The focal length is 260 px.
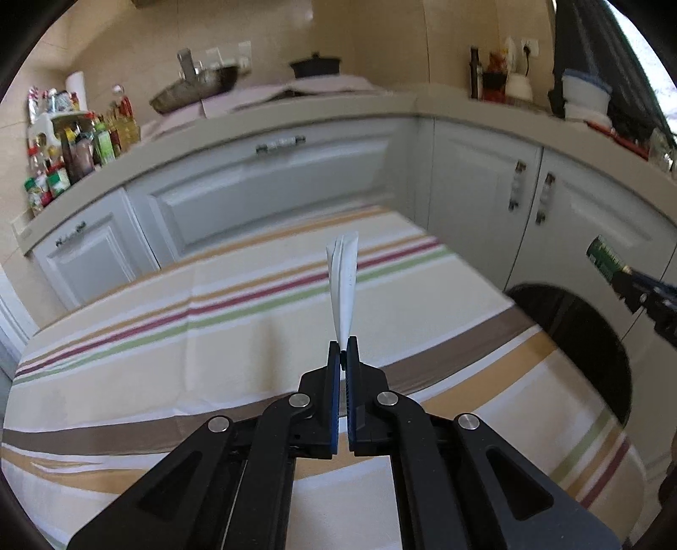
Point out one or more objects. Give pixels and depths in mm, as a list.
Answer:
- striped cloth (211, 317): 232 mm
- folded white paper scrap (344, 283): 139 mm

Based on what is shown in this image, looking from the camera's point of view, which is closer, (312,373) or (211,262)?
(312,373)

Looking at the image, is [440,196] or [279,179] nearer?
[279,179]

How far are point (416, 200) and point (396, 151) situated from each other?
0.627ft

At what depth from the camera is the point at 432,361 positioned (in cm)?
17.9

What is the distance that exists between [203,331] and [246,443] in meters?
0.185

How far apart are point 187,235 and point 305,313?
0.513 m

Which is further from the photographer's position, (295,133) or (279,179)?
(279,179)

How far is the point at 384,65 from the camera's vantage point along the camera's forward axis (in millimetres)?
754

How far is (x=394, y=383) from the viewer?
170mm

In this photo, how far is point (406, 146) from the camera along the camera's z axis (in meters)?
0.681

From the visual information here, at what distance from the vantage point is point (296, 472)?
12.5 cm

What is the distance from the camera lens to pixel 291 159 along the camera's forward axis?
57.6cm

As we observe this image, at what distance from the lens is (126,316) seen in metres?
0.240

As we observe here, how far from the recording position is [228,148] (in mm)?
489

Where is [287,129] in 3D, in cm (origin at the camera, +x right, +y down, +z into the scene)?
(-12.7, -36.2, 52.2)

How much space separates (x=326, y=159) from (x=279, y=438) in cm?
66.3

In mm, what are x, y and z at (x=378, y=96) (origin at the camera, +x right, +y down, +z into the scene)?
(93, -487, 540)
